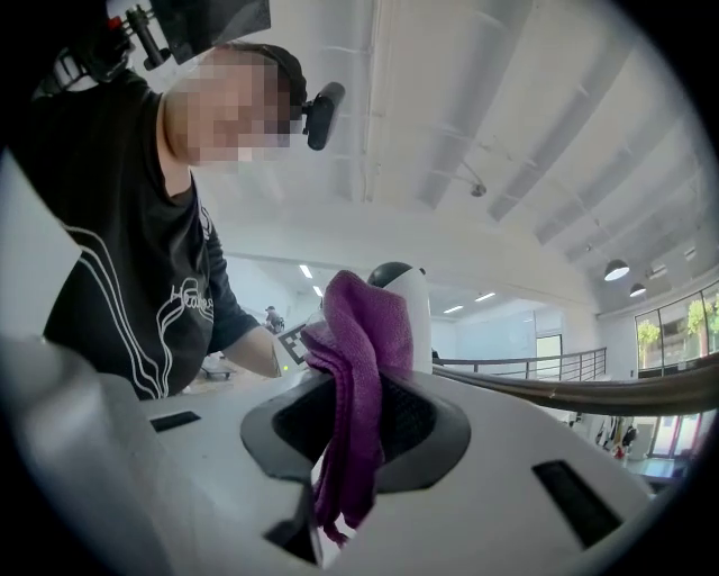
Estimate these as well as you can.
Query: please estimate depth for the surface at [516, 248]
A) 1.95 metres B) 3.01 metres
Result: B
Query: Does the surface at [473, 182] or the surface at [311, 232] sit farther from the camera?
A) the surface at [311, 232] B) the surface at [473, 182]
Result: A
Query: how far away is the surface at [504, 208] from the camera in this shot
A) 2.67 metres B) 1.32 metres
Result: A
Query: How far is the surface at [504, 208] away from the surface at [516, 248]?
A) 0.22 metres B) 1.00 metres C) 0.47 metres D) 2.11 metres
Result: B
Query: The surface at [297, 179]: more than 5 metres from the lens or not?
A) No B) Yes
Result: A
